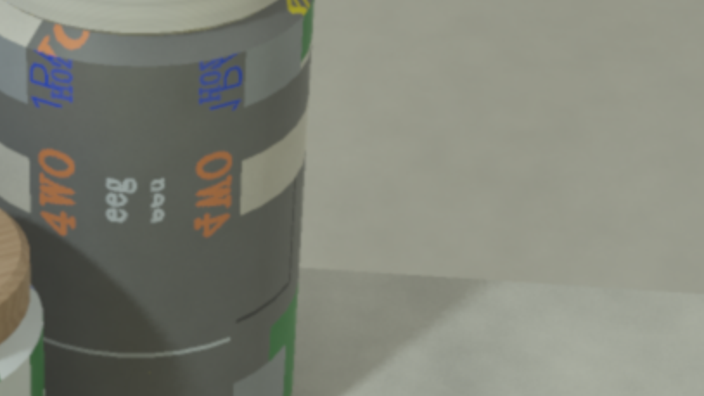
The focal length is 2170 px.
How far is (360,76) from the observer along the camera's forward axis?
2.573m

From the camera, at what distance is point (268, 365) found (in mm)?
581

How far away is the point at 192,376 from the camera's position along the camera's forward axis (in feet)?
1.844

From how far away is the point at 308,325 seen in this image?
651mm

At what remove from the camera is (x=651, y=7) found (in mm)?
2765

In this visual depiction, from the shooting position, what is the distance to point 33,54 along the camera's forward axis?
512 millimetres

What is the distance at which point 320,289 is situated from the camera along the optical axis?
0.667 m

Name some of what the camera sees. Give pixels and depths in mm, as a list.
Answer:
- jar (146, 142): 519 mm
